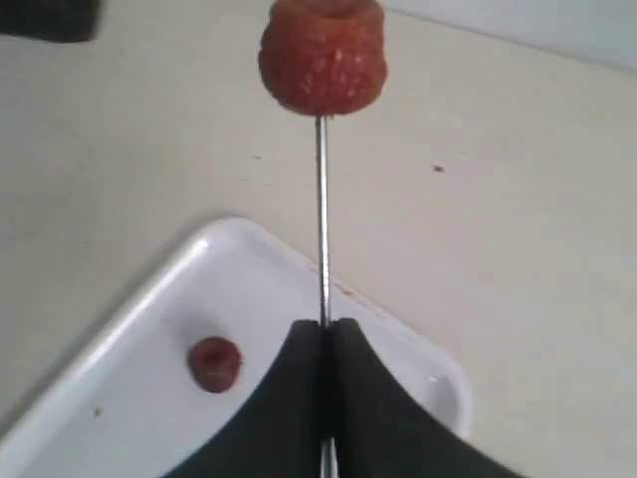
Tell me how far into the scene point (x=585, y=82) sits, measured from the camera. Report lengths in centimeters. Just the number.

31.0

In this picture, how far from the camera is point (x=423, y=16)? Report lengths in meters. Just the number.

0.376

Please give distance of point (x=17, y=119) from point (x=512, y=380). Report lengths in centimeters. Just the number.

45.0

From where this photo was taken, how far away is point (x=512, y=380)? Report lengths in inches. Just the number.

9.2

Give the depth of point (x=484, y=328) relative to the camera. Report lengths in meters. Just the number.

0.250

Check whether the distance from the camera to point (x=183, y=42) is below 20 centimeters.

No.

